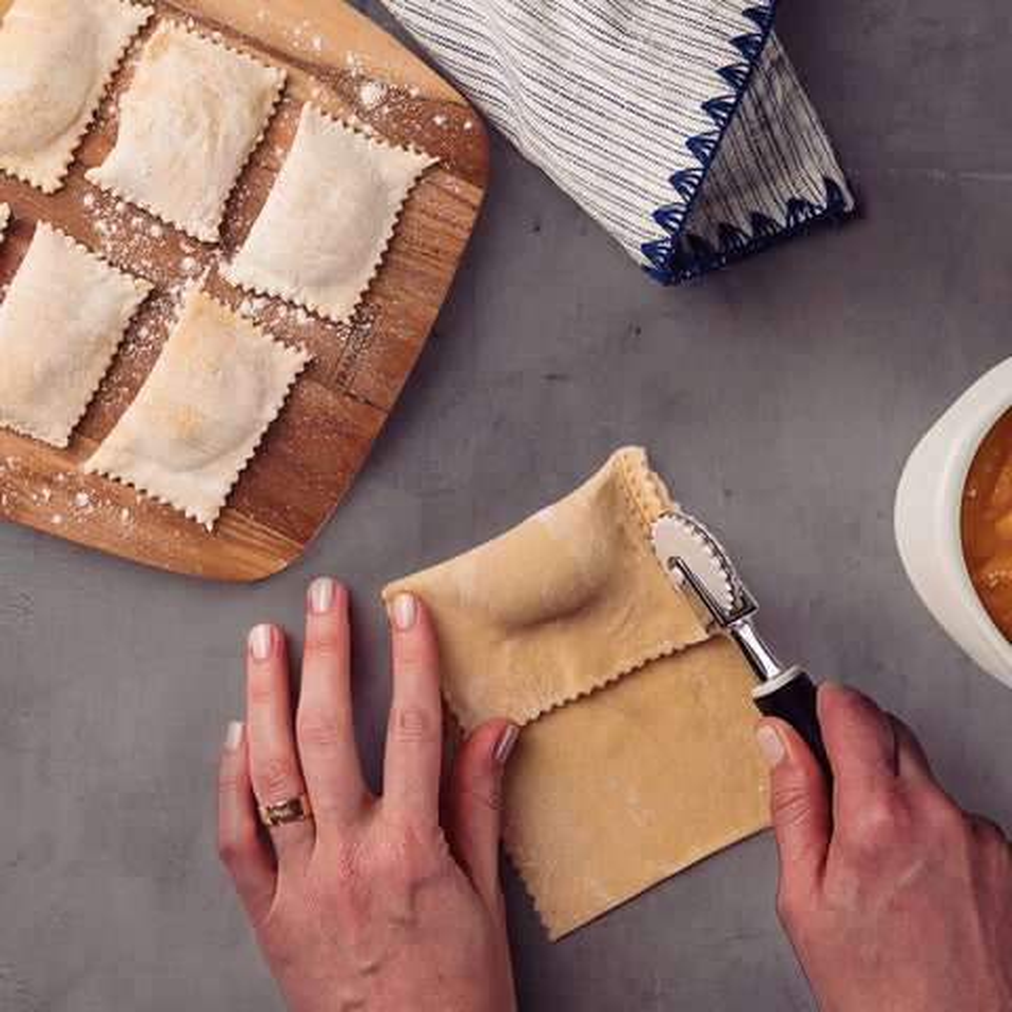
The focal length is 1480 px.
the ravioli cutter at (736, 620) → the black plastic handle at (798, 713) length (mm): 37
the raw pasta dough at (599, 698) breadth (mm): 108
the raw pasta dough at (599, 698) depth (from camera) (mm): 553
